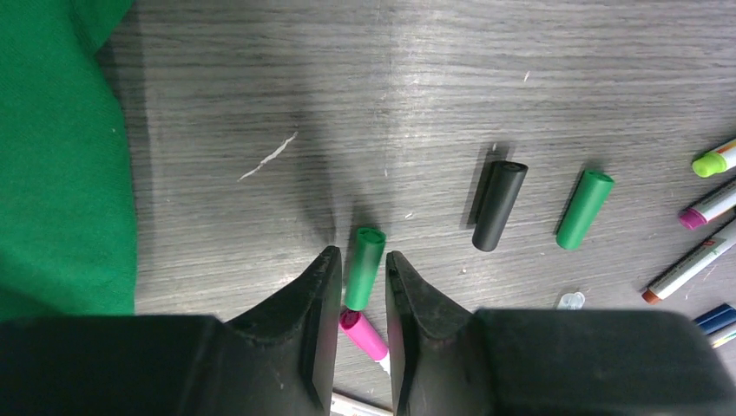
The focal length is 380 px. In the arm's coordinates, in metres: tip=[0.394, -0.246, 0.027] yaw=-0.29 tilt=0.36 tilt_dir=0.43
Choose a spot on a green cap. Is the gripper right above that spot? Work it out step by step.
Green cap: pixel (369, 238)
Going straight down, the gripper lands at: (361, 255)
Error right in the image ≈ 0.004 m
Error up in the image ≈ 0.007 m
Image right, in the arm's axes = (cos(yaw), sin(yaw)) = (cos(-0.29), sin(-0.29)) = (0.958, -0.286)
Image up, in the arm's axes = (-sin(yaw), cos(yaw)) = (0.286, 0.958)
Move = error right * image right + error up * image up = 0.004 * (0.958, -0.286) + 0.007 * (0.286, 0.958) = (0.006, 0.006) m
New position = tip + move = (0.394, -0.246) + (0.006, 0.006) = (0.400, -0.240) m
Distance to move = sqrt(0.006^2 + 0.006^2) = 0.008 m
Lined up (within 0.02 m)? 0.008 < 0.02, so yes
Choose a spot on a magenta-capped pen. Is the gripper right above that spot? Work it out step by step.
Magenta-capped pen: pixel (356, 327)
Going straight down, the gripper lands at: (361, 255)
Error right in the image ≈ -0.003 m
Error up in the image ≈ -0.045 m
Image right, in the arm's axes = (cos(yaw), sin(yaw)) = (cos(-0.29), sin(-0.29)) = (0.958, -0.286)
Image up, in the arm's axes = (-sin(yaw), cos(yaw)) = (0.286, 0.958)
Move = error right * image right + error up * image up = -0.003 * (0.958, -0.286) + (-0.045) * (0.286, 0.958) = (-0.016, -0.042) m
New position = tip + move = (0.394, -0.246) + (-0.016, -0.042) = (0.378, -0.288) m
Distance to move = sqrt((-0.016)^2 + (-0.042)^2) = 0.045 m
Lined up (within 0.02 m)? 0.045 >= 0.02, so no
